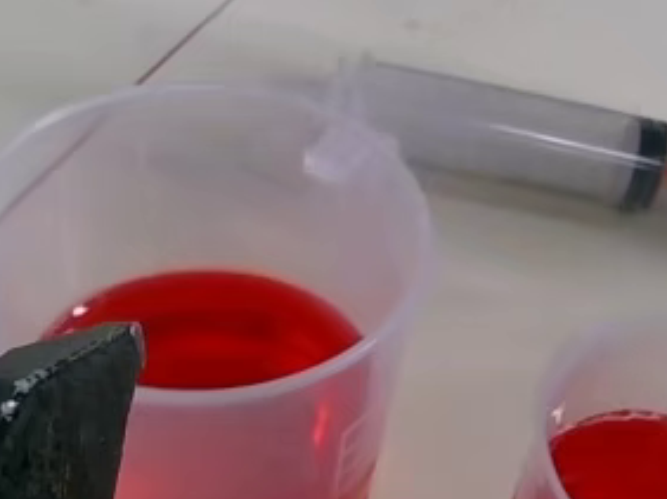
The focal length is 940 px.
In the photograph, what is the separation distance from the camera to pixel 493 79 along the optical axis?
0.417 meters

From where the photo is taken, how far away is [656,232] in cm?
35.1

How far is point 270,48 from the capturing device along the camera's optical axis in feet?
1.376

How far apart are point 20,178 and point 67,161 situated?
1.3cm

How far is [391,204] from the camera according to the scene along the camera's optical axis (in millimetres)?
208

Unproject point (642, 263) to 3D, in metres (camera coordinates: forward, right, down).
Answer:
(0.338, 0.114, 0.005)

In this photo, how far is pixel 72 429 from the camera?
0.081 m

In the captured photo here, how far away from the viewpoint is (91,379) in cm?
8.6

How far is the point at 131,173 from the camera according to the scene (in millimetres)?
225

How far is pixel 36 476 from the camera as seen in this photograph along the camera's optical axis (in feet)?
0.240

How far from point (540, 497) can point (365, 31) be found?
30.0 cm

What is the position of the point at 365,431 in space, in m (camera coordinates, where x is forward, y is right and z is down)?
(0.201, 0.007, 0.040)

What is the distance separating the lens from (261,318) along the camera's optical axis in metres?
0.233

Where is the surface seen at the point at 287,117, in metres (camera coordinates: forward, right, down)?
(0.218, -0.010, -0.030)
